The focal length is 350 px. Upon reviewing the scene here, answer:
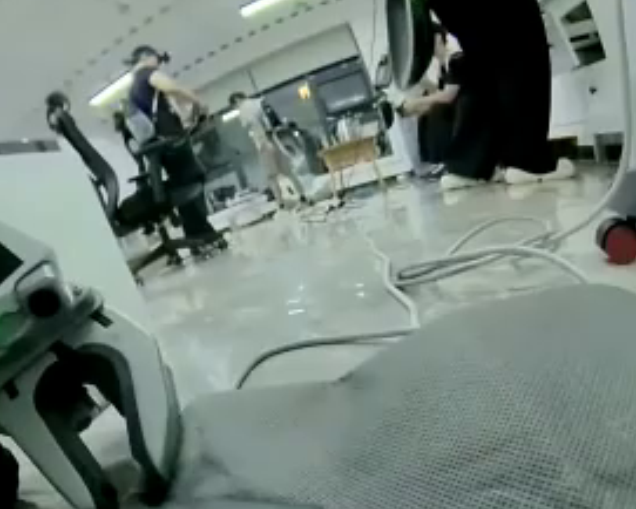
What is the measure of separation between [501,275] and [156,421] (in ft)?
1.28

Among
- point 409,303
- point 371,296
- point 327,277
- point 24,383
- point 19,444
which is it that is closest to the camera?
point 19,444

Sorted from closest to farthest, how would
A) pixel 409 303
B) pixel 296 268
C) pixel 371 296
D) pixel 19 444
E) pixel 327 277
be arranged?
pixel 19 444
pixel 409 303
pixel 371 296
pixel 327 277
pixel 296 268

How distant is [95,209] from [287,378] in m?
1.14

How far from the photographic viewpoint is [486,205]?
37.79 inches

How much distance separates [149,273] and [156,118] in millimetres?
1116

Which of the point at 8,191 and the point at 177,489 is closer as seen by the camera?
the point at 177,489

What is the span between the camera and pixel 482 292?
373 mm

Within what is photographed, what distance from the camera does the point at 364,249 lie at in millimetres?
739

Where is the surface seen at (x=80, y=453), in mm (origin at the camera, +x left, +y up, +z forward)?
(112, -89, 125)

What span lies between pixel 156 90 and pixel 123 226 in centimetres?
108.8

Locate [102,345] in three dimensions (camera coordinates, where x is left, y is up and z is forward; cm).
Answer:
(11.9, -4.5, 17.1)

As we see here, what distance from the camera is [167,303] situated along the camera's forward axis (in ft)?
2.73

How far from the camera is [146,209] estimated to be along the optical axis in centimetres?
178.0

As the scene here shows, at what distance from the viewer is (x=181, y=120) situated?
7.938 feet

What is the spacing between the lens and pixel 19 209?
784mm

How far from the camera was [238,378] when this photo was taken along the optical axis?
29.3 centimetres

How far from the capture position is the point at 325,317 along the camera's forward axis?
40.1cm

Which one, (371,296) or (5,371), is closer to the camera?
(5,371)

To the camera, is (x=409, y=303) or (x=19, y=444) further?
(x=409, y=303)

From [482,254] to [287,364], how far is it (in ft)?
1.03

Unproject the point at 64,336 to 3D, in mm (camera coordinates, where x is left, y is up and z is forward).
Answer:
(146, -38, 170)

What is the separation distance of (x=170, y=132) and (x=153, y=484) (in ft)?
8.44
